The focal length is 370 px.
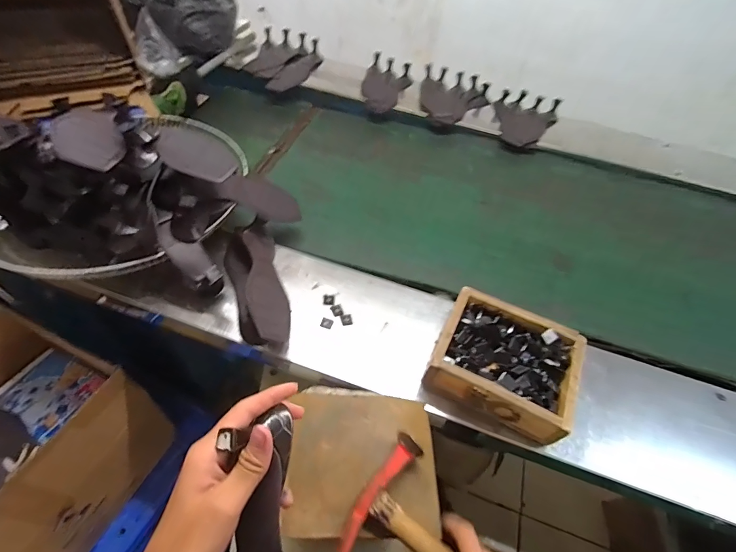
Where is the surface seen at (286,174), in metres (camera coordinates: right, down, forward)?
(-0.194, -0.236, 0.865)

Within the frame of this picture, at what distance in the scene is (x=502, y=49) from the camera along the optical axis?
1.698 m

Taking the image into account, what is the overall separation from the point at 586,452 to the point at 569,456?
2.3cm

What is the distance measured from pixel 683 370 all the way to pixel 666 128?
1.503 meters

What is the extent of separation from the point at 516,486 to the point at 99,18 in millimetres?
1823

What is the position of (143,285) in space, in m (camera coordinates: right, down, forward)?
(-0.403, 0.017, 0.641)

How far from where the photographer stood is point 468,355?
530mm

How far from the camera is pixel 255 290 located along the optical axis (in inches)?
20.90

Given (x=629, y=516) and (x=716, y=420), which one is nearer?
(x=716, y=420)

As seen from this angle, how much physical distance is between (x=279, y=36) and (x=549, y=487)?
1.686 meters

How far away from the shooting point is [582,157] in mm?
963

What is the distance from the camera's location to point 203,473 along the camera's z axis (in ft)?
0.840

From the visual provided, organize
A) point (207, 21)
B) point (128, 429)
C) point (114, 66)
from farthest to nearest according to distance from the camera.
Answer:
point (207, 21) > point (114, 66) > point (128, 429)

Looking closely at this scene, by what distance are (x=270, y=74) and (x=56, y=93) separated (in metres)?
0.517

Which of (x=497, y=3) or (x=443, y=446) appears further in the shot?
(x=497, y=3)

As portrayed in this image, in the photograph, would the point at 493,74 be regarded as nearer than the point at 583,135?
No

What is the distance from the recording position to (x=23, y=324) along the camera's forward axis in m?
0.712

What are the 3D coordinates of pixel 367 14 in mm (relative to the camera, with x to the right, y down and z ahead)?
(-11, -1202, 1739)

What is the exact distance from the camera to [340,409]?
0.453 m

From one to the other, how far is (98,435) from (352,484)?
0.526 meters

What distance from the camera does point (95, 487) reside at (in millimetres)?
675

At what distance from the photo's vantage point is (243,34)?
45.96 inches

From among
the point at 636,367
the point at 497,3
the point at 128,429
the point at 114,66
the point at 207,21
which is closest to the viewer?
the point at 636,367
